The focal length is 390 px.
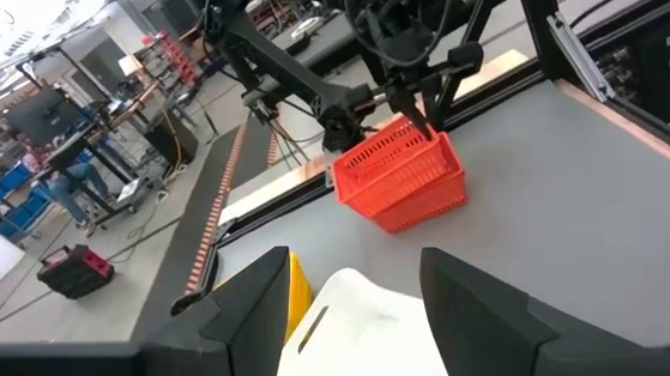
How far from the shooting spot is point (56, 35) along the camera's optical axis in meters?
4.340

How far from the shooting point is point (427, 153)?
0.518 m

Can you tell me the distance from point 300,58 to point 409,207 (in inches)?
27.70

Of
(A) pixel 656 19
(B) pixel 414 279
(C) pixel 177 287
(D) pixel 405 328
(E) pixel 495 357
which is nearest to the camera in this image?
(E) pixel 495 357

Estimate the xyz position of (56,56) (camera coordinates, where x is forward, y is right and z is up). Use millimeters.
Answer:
(4439, -3276, 1547)

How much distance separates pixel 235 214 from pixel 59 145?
383.9cm

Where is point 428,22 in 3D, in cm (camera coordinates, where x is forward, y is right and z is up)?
(51.3, 12.2, 21.7)

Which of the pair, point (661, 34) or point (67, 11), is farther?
point (67, 11)

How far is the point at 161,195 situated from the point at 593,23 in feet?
13.621

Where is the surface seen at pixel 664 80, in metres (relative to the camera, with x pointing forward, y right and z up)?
(0.681, 0.563, 0.183)

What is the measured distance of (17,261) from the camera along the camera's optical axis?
15.224 feet

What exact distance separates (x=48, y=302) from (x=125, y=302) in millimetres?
1469

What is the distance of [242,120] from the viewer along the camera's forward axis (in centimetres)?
446.2

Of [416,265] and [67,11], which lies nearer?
[416,265]

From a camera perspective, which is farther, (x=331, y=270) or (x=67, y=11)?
(x=67, y=11)

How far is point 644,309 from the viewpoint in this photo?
352mm

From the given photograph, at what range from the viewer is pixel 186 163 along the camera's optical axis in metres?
4.452

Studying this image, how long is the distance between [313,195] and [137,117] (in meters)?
4.353

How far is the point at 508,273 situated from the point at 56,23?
18.075 feet

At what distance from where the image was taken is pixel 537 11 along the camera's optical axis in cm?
60.2

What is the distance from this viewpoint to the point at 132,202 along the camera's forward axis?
4278 millimetres

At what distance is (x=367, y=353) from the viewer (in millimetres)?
425

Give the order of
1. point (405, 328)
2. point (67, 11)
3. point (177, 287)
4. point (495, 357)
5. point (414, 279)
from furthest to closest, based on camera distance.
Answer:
point (67, 11)
point (177, 287)
point (414, 279)
point (405, 328)
point (495, 357)
